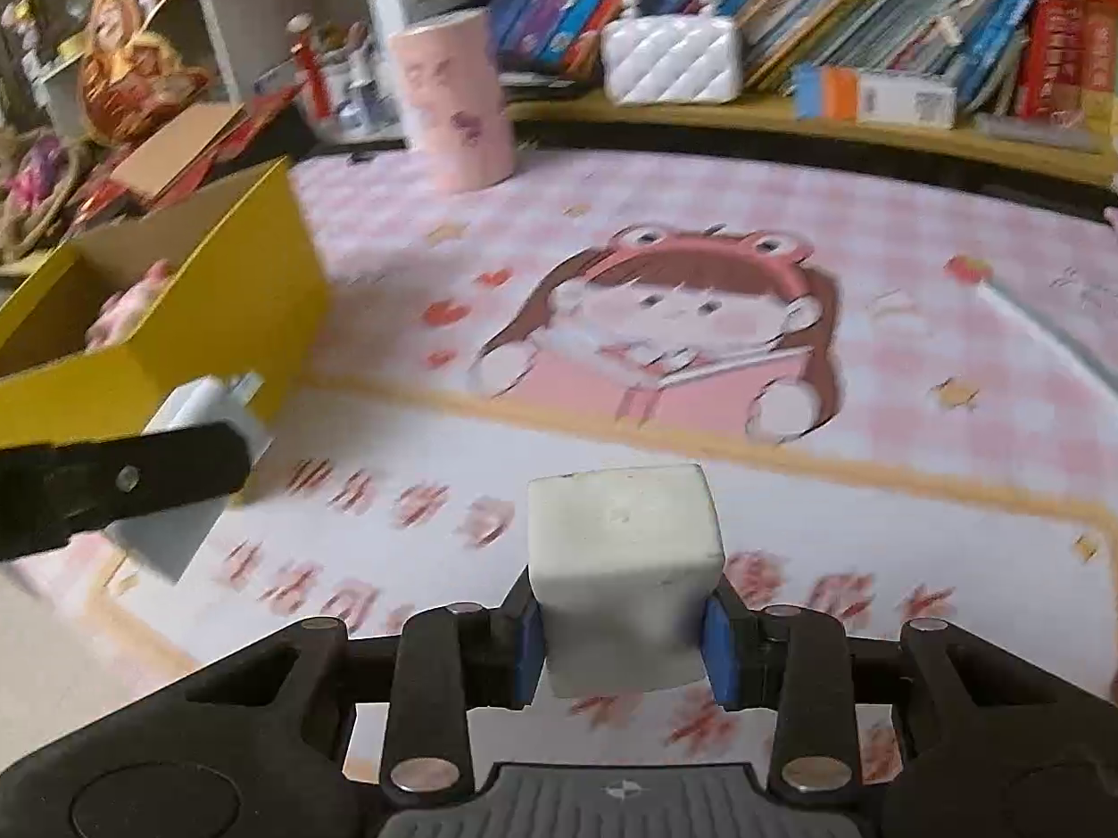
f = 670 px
If a sorter got both items wrong, which would it have put in the 'small' bin: the white foam cube at (x=625, y=548) or the white quilted purse?
[1] the white foam cube [2] the white quilted purse
2
If this photo were cut into a left photo and a right photo, which one, left or right, would the pink plush pig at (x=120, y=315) mostly be missing from?
[1] right [2] left
1
Looking from the camera, on which side of the white foam cube at (x=625, y=548) would you find the pink plush pig, left or right?
[1] left [2] right
1
If the pink plush pig and the white quilted purse swapped places, would the pink plush pig look smaller to the camera afterward?
[1] yes [2] no
1
Splitting the picture with one vertical line so the pink cup and the white quilted purse land on different sides, which side gets the pink cup: left or right?
[1] right [2] left
2
In Hebrew reading order, which of the pink cup or the white quilted purse would be read first?
[1] the pink cup [2] the white quilted purse
2
